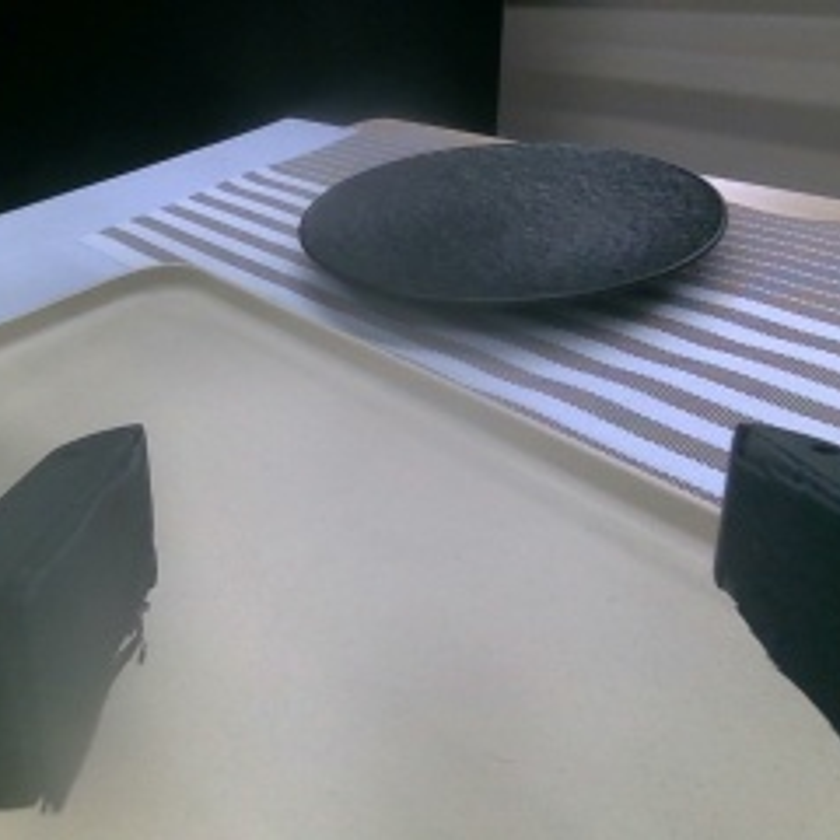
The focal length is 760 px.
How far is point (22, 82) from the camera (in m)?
0.73
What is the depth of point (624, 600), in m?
0.20
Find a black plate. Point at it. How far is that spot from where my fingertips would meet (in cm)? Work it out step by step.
Where the fingertips would meet: at (426, 463), depth ~ 11.2 cm
Black plate: at (509, 222), depth ~ 40.4 cm
Ahead = object depth - fingertip depth = 40.4 - 11.2 = 29.2 cm
Right of the fingertips ~ 6.7 cm
Down from the fingertips ~ -11.1 cm
Straight-line distance = sqrt(ahead**2 + right**2 + down**2) = sqrt(29.2**2 + 6.7**2 + (-11.1)**2) = 31.9 cm
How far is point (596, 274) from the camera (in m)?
0.33
